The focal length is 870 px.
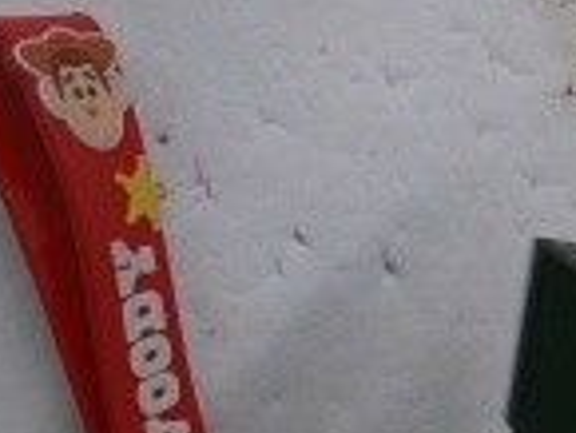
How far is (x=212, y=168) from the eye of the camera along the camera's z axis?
0.132m

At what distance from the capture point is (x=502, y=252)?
0.137 m

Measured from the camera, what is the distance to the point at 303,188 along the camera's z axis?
0.134 m

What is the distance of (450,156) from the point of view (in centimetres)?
13.8

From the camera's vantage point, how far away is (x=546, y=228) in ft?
0.456

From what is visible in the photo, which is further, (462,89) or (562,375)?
(462,89)

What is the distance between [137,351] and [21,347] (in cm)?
2.2

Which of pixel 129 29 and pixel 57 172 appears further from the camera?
pixel 129 29

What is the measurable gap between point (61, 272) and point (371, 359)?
4.7 cm

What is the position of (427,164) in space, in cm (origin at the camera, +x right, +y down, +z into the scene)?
(2.0, -0.8, 13.7)

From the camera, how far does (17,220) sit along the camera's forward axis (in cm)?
11.7

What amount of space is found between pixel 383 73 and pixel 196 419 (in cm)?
6.0

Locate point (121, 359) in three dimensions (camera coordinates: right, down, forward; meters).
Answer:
(-0.022, 0.019, 0.111)

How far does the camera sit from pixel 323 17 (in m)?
0.138

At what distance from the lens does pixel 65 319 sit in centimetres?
11.7

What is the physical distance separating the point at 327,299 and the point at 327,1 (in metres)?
0.046

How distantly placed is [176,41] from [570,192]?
0.064 m

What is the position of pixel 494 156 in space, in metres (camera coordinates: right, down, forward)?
(0.030, -0.009, 0.139)

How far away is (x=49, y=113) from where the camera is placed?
10.8 centimetres

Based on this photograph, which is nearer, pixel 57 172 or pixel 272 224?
pixel 57 172
